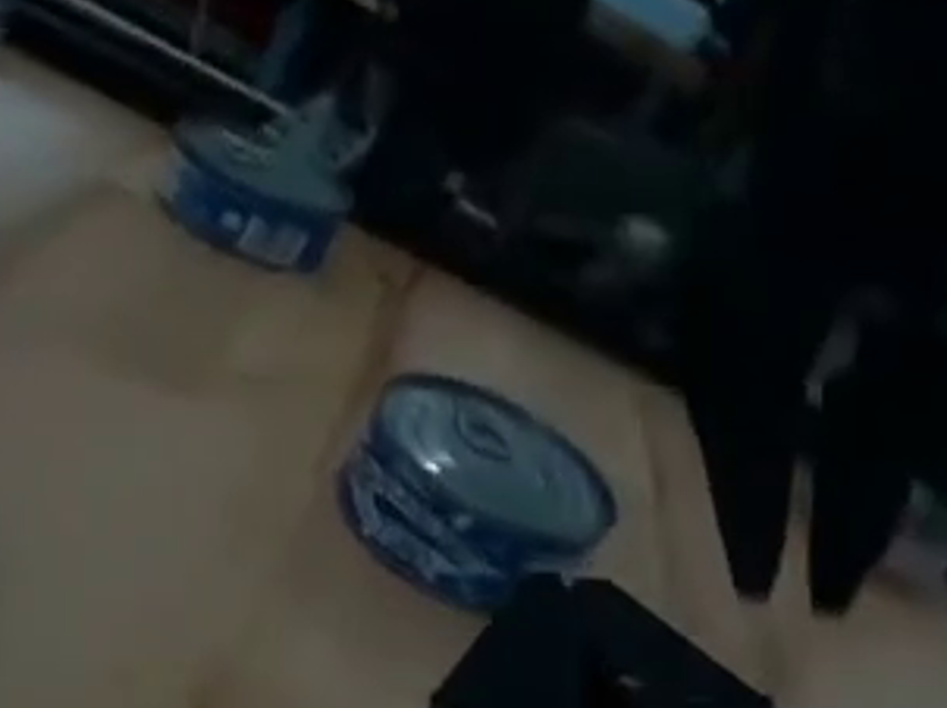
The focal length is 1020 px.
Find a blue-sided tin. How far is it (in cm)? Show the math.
Pixel: (475, 496)
Edge pixels: (368, 433), (578, 564)
Apparent size = sqrt((578 - 368)**2 + (564 - 433)**2) = 248 px
True size ~ 7.3 cm
Distance = focal length * true size / apparent size = 1020 * 7.3 / 248 = 30.0 cm
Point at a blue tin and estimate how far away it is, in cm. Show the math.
Pixel: (252, 198)
Edge pixels: (175, 167), (337, 234)
Apparent size = sqrt((337 - 175)**2 + (234 - 167)**2) = 175 px
True size ~ 7.4 cm
Distance = focal length * true size / apparent size = 1020 * 7.4 / 175 = 43.1 cm
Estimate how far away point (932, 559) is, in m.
0.497
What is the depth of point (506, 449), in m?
0.329
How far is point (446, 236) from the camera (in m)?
0.576
